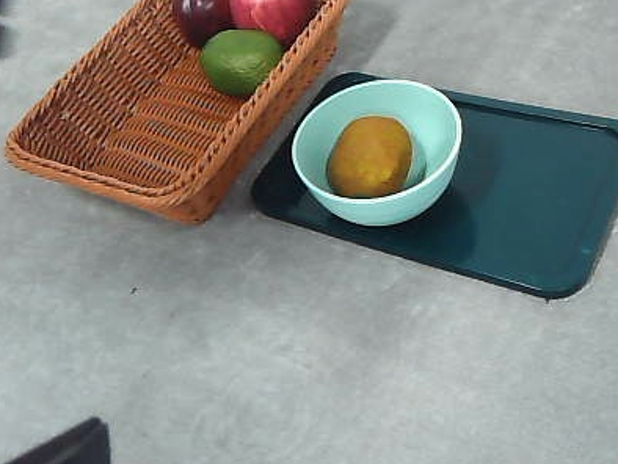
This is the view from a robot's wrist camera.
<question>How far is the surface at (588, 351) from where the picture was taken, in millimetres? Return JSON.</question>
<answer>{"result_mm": 417}</answer>
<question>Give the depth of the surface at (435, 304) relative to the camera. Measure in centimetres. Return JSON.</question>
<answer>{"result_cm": 46.7}</answer>
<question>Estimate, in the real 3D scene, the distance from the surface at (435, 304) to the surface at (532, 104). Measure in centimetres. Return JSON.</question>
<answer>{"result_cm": 20.0}</answer>
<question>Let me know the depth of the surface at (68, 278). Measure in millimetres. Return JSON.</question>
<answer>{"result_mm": 565}</answer>
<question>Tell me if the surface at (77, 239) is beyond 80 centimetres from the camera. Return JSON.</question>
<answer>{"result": false}</answer>
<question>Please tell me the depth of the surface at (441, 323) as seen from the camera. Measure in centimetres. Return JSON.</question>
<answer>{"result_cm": 45.6}</answer>
